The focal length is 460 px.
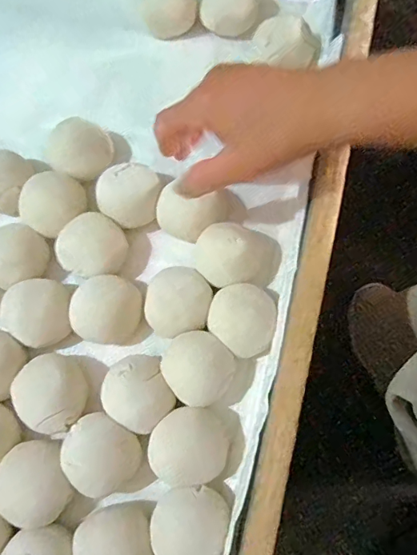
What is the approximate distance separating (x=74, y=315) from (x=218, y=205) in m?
0.141

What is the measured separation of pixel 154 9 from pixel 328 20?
0.535 feet

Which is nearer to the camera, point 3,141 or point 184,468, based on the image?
point 184,468

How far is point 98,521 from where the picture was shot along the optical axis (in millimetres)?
314

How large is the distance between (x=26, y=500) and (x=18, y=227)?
207mm

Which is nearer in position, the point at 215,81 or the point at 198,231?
the point at 215,81

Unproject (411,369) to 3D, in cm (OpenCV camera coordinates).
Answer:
(15.9, 7.2, 36.1)

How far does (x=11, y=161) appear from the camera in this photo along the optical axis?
1.298 feet

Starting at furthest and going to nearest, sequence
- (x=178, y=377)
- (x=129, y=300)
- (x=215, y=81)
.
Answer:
1. (x=129, y=300)
2. (x=178, y=377)
3. (x=215, y=81)

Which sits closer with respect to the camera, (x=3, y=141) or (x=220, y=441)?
(x=220, y=441)

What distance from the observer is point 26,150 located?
0.420 meters

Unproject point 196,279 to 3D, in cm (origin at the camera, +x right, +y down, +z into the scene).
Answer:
(-1.0, 0.2, 36.5)

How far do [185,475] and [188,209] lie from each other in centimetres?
19.4

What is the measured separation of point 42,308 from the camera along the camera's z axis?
1.183ft

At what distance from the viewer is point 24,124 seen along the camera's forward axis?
1.402ft

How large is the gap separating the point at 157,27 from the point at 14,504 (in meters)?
0.423

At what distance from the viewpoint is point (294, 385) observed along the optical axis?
0.311 m

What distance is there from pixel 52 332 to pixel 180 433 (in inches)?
5.02

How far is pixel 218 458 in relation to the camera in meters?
0.333

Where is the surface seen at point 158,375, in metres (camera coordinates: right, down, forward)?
(-0.038, 0.074, 0.345)

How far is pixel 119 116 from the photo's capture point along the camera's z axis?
0.431 meters

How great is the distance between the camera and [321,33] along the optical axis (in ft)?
1.393

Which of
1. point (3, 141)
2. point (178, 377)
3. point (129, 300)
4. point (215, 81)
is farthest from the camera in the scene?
point (3, 141)
